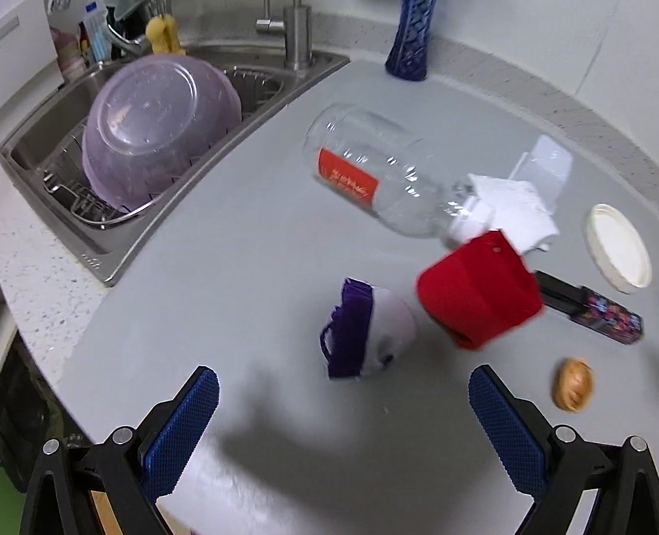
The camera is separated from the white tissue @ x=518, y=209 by 188 millimetres.
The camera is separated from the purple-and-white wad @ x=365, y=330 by 132 millimetres.
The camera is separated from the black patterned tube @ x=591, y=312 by 151 millimetres.
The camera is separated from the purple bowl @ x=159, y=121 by 232 millimetres.
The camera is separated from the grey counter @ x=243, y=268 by 184 millimetres.
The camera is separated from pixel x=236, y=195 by 215 millimetres.
